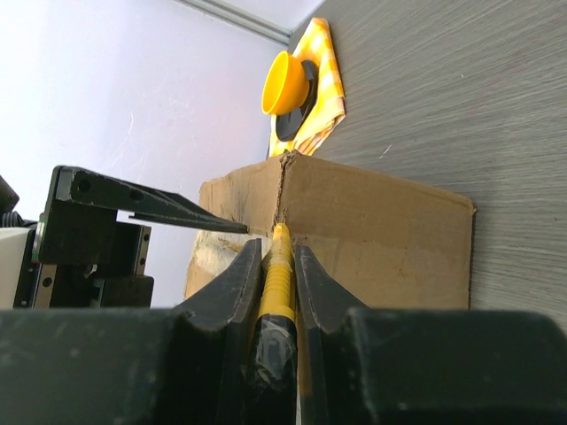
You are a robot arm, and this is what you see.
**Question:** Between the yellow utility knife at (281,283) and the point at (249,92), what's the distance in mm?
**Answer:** 804 mm.

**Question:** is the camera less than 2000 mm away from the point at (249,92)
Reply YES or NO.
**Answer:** YES.

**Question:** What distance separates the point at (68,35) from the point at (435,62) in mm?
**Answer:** 708 mm.

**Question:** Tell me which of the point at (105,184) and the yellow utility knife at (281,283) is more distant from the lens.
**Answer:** The point at (105,184).

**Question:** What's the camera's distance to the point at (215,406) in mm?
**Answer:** 60 mm.

